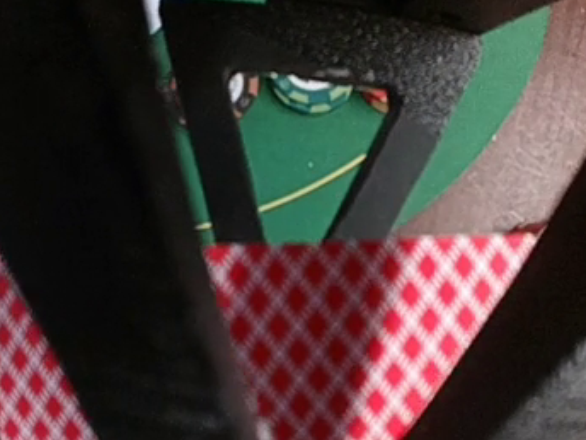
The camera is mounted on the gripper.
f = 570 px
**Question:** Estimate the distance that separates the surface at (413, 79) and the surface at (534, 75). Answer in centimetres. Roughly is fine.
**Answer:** Roughly 21 cm

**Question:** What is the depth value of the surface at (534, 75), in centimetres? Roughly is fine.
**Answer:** Roughly 29 cm

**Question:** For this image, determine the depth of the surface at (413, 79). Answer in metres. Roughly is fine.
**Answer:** Roughly 0.11 m

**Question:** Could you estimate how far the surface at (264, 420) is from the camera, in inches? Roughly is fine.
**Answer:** Roughly 2 in

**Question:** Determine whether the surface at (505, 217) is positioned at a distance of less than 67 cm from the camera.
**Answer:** Yes

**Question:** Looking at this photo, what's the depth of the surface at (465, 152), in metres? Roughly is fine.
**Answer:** Roughly 0.28 m

